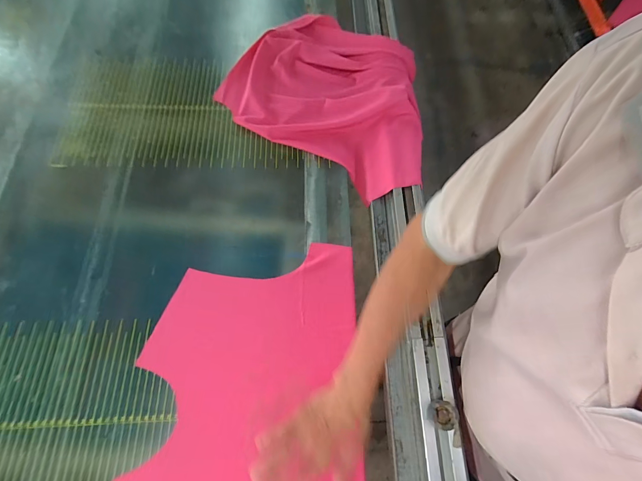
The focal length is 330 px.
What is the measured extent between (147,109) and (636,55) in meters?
0.738

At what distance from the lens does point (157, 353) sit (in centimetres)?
48.9

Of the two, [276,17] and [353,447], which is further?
[276,17]

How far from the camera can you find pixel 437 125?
157.2 centimetres

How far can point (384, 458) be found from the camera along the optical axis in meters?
1.087

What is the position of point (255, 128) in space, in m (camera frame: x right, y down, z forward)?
(-0.121, -0.211, 0.654)

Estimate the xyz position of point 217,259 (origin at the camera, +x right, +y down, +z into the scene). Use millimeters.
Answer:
(-259, 50, 865)

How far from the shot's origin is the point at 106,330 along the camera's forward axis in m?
0.522

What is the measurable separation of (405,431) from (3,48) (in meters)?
1.055

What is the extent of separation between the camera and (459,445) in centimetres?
40.7

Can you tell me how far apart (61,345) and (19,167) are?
33.7 centimetres

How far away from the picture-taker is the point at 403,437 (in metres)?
0.443

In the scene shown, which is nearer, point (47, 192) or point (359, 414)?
point (359, 414)

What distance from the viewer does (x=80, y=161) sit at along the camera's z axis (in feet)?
2.070

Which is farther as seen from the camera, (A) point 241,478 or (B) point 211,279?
(B) point 211,279

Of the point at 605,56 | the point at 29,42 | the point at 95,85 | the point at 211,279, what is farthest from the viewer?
the point at 29,42

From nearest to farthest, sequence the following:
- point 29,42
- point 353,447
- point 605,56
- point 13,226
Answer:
point 605,56 < point 353,447 < point 13,226 < point 29,42

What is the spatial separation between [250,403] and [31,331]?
0.345 m

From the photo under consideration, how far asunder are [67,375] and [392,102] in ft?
2.256

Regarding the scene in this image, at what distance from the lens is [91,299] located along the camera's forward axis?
53.8 cm

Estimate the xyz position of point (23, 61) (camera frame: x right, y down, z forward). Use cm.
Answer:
(-59.6, -36.0, 73.7)

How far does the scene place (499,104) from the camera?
1.546 m

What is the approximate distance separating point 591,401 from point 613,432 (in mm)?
18
